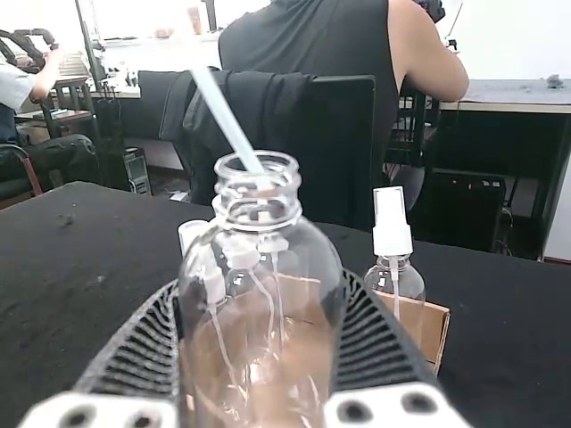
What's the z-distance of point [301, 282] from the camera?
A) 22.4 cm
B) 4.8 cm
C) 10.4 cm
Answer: C)
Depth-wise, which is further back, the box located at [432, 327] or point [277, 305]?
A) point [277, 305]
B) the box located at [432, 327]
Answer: B)
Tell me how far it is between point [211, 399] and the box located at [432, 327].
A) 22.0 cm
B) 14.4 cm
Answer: A)
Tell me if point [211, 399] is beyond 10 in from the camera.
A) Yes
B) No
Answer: B)
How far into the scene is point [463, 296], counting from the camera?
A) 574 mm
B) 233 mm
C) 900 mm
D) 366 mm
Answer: D)
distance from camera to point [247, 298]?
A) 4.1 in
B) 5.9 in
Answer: A)
